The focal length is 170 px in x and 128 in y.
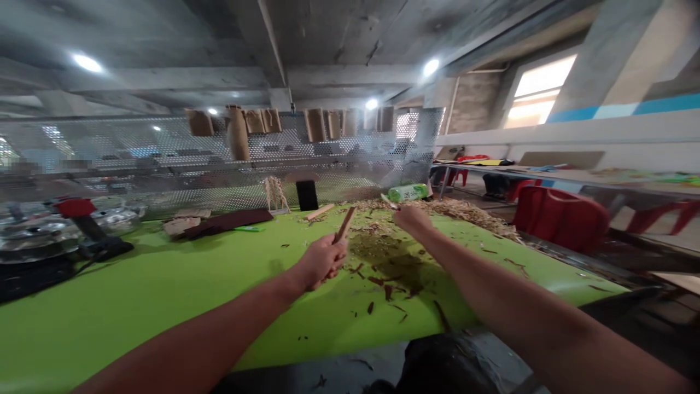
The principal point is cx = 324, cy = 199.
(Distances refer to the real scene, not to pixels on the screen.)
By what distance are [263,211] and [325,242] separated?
0.465 metres

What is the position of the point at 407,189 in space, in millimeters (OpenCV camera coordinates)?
(364, -59, 766)

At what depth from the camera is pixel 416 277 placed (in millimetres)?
346

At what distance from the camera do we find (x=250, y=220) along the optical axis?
0.666 meters

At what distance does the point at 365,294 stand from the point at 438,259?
168 mm

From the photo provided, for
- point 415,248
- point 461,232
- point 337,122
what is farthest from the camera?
point 337,122

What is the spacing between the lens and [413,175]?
0.835 m

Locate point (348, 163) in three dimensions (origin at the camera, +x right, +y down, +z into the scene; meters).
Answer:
(0.672, -1.373, 4.951)

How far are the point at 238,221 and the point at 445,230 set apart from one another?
2.305ft

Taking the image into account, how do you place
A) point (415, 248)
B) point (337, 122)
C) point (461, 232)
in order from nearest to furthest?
point (415, 248)
point (461, 232)
point (337, 122)

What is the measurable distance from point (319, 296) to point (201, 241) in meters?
0.461

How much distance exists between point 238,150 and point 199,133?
142 millimetres

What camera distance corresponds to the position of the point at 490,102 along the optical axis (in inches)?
185.19

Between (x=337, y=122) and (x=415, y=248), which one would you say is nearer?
(x=415, y=248)

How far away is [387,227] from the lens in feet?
1.849

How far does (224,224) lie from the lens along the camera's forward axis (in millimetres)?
612

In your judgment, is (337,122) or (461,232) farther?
(337,122)

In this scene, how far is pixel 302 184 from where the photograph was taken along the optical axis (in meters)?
0.741

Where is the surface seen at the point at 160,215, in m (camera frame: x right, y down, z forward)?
(-0.692, 0.089, 0.728)

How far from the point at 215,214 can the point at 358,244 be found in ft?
2.219

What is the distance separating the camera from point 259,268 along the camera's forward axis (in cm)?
41.6

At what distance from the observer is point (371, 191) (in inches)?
37.84
